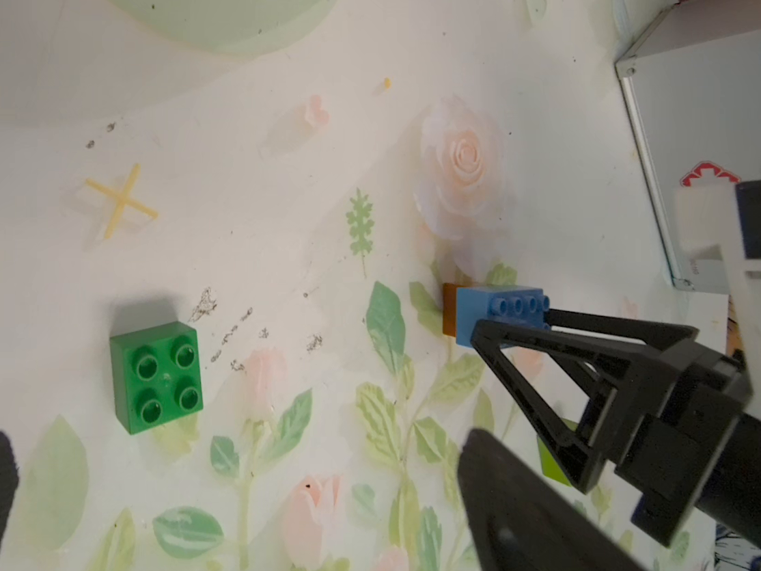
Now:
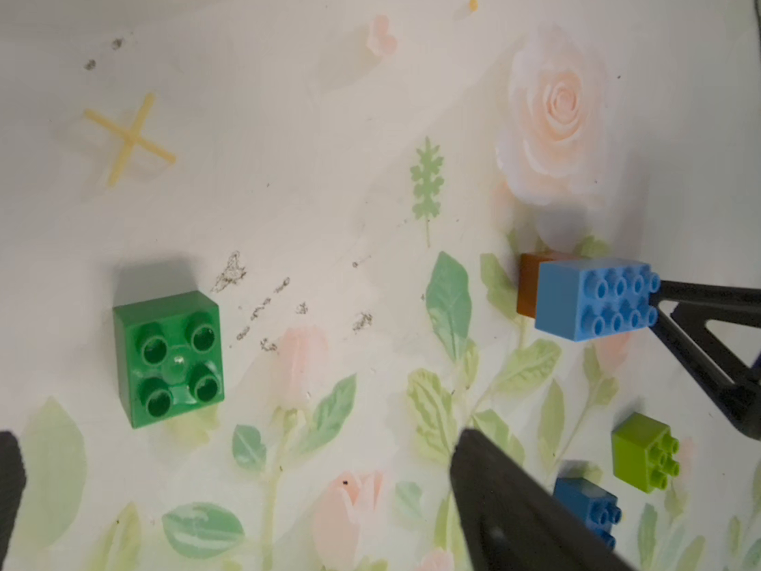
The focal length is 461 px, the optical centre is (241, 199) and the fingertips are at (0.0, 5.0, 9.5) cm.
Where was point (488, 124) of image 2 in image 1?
[407, 175]
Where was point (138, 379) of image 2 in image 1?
[134, 392]
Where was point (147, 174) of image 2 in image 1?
[135, 228]
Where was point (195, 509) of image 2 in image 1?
[180, 512]
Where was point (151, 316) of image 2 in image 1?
[143, 341]
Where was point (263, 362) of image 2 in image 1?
[233, 380]
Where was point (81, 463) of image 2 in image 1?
[84, 473]
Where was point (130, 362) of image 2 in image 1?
[126, 378]
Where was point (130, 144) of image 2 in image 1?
[122, 204]
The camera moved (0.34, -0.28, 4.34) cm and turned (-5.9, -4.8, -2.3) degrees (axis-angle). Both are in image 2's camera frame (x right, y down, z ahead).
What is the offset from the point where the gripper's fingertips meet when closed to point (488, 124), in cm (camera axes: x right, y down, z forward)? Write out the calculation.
Same point in image 1: (407, 175)
Lens distortion: small
Corrected for the turn = (407, 175) rotated by (5.9, 4.8, 2.3) degrees = (456, 133)
Parallax in x = 456 - 488 = -32 px
Pixels from centre = 456 - 241 = 215 px
Depth = (focal length * move right - pixels from centre * move ahead) / parallax = (461 * 0.34 - 215 * 4.34) / (-32) = (156.74 - 933.1) / (-32) = -776.36 / (-32) = 24.3 cm
Right of the camera ≈ 13.1 cm
Down from the camera ≈ -3.7 cm
Offset = (right, down, depth) - fingertips = (13.1, -3.7, 24.3) - (0.0, 5.0, 9.5) = (13.1, -8.7, 14.8) cm
Would closing now pinch that exact spot? no
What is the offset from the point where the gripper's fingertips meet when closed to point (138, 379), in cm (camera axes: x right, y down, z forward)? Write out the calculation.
Same point in image 1: (134, 392)
Lens distortion: small, but non-square pixels can throw off triangulation
Estimated depth ≈ 14.3 cm
Right of the camera ≈ -3.2 cm
Down from the camera ≈ 5.2 cm
Offset = (right, down, depth) - fingertips = (-3.2, 5.2, 14.3) - (0.0, 5.0, 9.5) = (-3.2, 0.2, 4.8) cm
Would closing now pinch that exact spot? no
